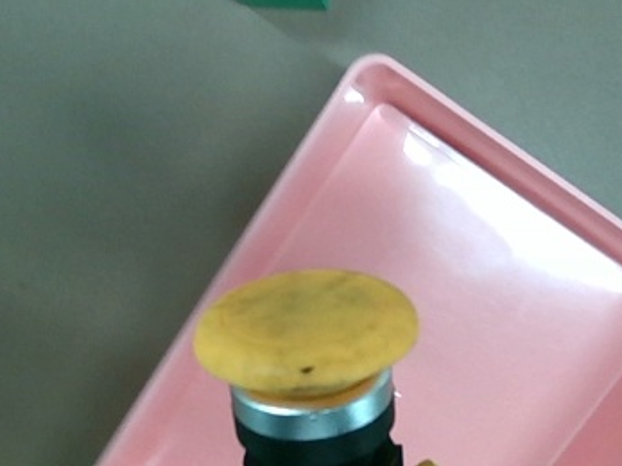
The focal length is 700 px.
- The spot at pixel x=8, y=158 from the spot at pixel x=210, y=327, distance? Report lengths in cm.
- roughly 36.5 cm
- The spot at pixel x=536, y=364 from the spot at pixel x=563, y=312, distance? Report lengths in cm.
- roughly 3.7 cm
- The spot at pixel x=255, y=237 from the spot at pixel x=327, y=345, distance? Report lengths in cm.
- roughly 22.0 cm
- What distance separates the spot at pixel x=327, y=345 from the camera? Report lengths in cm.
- It's roughly 12.2 cm from the lens.
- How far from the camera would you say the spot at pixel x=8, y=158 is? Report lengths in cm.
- Estimated at 45.0 cm.
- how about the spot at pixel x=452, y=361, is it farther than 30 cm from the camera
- Yes
